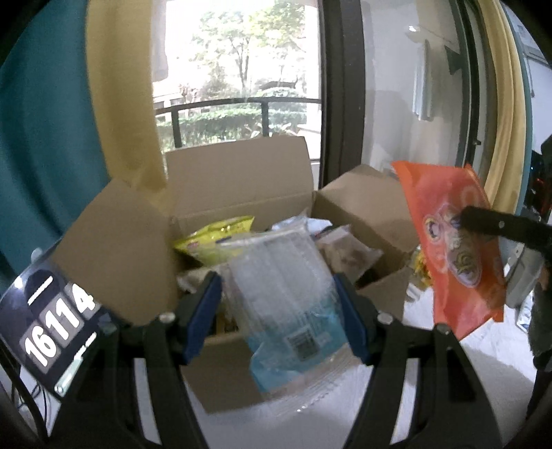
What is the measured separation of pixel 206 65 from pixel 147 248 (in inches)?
65.53

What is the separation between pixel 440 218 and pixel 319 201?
279mm

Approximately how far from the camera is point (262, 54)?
4.477 ft

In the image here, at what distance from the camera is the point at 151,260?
0.647 feet

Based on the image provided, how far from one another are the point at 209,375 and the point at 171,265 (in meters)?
0.144

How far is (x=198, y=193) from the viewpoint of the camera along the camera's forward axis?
32.8 cm

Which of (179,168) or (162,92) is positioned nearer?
(179,168)

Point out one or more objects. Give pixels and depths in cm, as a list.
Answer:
- open brown cardboard box [242,187]: 35.2 cm

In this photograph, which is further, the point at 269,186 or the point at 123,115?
the point at 269,186

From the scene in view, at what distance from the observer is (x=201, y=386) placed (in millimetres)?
137

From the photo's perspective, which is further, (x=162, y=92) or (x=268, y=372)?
(x=162, y=92)

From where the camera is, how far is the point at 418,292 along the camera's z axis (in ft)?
0.972

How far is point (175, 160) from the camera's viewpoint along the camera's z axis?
1.021 feet

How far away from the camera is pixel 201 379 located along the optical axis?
13.6 cm

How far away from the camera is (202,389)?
138 mm

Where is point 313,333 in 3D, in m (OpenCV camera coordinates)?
(0.018, 0.051, 0.087)

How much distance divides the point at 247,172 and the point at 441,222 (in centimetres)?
30.0

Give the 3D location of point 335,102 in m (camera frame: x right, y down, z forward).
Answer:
(0.118, -0.232, 0.351)
